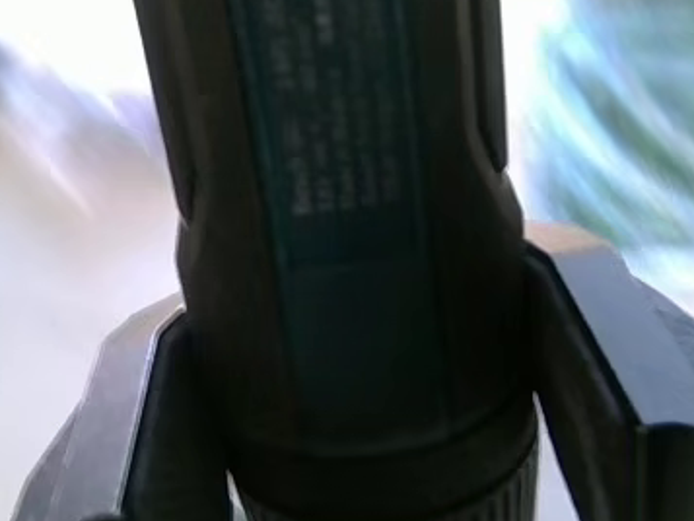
1. How far off is pixel x=514, y=284 from whoever took this picture (mm)?
75 mm
2. What is the distance between the camera and pixel x=271, y=242 (mm)?
66 mm
3. Tell me if pixel x=467, y=104 is nearer to the camera than 40 mm.
nope
